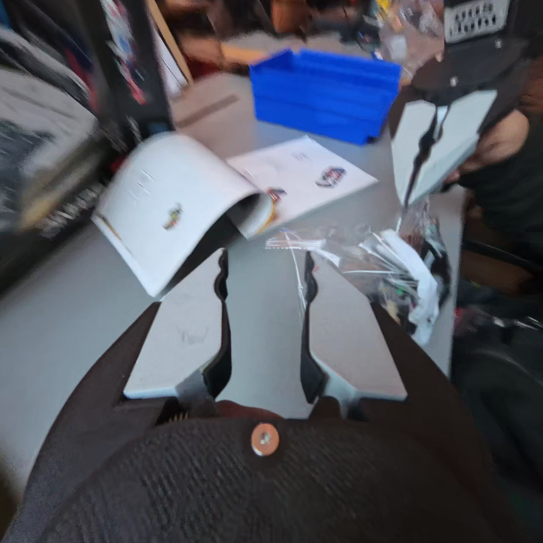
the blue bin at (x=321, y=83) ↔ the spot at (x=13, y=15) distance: 430mm
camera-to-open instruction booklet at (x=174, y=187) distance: 279mm
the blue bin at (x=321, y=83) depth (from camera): 459mm
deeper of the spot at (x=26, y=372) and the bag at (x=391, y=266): the spot at (x=26, y=372)
